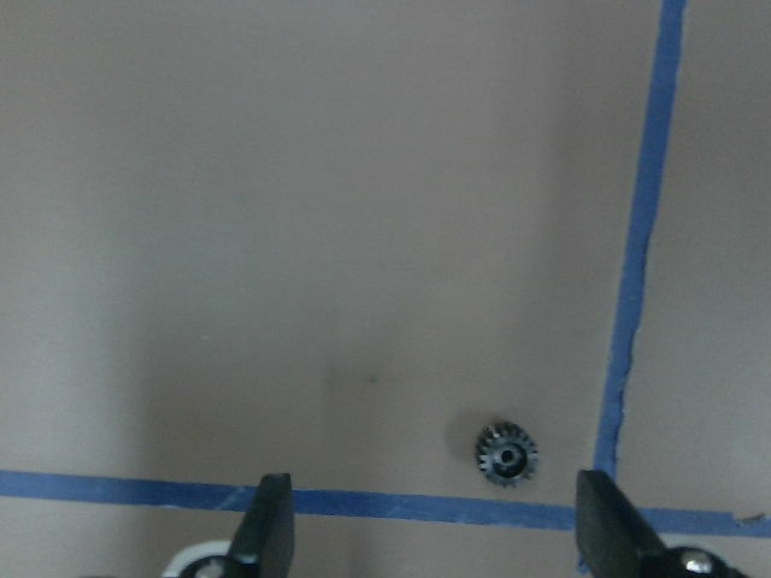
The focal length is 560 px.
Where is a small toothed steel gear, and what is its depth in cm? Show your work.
Location: (507, 452)
Endpoints: (482, 431), (528, 477)
Size in the image = √((528 − 482)² + (477 − 431)²) = 65 px
True size ≈ 2.5 cm
Depth = focal length × true size / size in the image = 560 × 2.5 / 65 = 21.5 cm
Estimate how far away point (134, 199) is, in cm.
19.7
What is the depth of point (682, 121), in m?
0.20
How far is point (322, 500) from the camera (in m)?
0.21
